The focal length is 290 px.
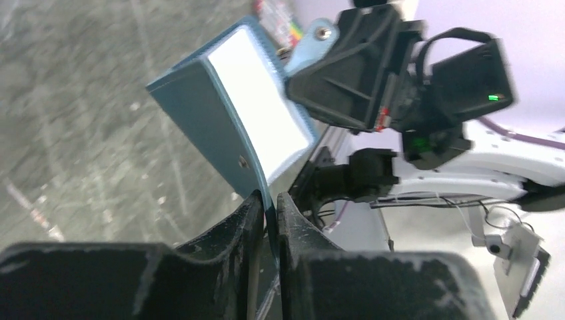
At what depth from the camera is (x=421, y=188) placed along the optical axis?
465mm

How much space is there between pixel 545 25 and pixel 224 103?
688mm

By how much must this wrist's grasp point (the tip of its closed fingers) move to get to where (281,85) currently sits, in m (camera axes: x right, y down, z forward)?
(0.006, -0.069, 0.044)

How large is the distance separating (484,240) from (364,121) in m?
0.776

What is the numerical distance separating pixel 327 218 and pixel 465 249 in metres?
0.800

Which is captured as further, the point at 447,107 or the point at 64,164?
the point at 447,107

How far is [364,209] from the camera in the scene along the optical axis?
32.08 inches

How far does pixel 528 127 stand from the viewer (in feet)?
2.057

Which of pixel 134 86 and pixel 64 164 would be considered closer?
pixel 64 164

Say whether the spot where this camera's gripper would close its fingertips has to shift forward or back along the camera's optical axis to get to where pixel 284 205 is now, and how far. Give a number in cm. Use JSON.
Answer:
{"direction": "back", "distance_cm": 3.0}

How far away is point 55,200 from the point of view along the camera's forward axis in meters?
0.212

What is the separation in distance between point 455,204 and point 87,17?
83.6 centimetres

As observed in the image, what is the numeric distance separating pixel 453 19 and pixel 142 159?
2.083 ft

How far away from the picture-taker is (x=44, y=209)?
20.6cm

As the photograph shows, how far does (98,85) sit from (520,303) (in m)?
0.805

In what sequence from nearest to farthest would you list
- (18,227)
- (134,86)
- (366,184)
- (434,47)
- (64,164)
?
(18,227) → (64,164) → (134,86) → (366,184) → (434,47)

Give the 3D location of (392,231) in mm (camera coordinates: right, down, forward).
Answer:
(444, 279, 1146)

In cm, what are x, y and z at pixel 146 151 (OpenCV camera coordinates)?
(-13.2, -1.0, 28.0)

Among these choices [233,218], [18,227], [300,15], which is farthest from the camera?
[300,15]

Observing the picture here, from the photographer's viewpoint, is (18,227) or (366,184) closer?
(18,227)

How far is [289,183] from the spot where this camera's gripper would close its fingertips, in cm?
34.8

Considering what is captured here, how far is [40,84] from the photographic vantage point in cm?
21.5

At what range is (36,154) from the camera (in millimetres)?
206

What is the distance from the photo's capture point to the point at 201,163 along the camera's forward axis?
33.7 centimetres

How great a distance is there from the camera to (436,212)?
3.472 ft

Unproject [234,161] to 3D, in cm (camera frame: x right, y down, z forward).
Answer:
(-2.6, 0.0, 15.7)

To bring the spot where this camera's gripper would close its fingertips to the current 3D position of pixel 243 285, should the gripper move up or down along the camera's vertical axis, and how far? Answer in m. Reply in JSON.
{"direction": "down", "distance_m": 0.021}
